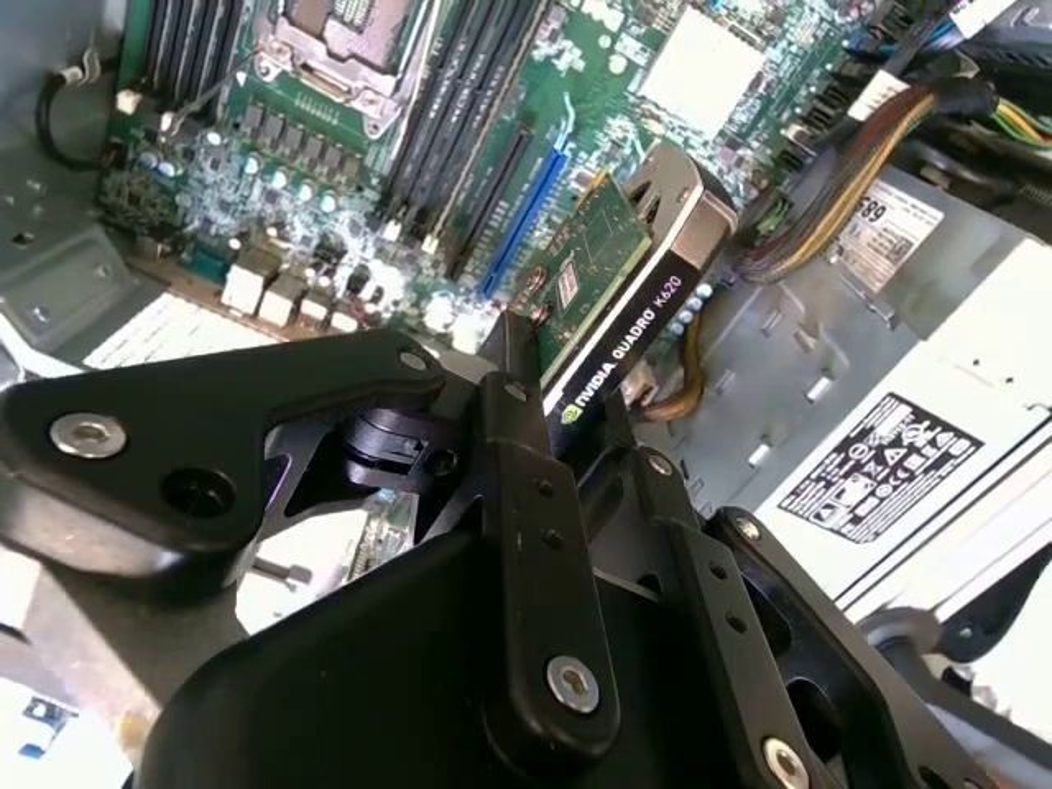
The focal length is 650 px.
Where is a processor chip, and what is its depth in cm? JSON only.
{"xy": [702, 73], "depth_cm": 30.9}
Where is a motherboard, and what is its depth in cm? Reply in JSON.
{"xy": [346, 165], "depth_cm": 33.2}
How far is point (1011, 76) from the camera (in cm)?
28.5
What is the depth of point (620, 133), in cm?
32.7
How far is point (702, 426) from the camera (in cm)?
33.7
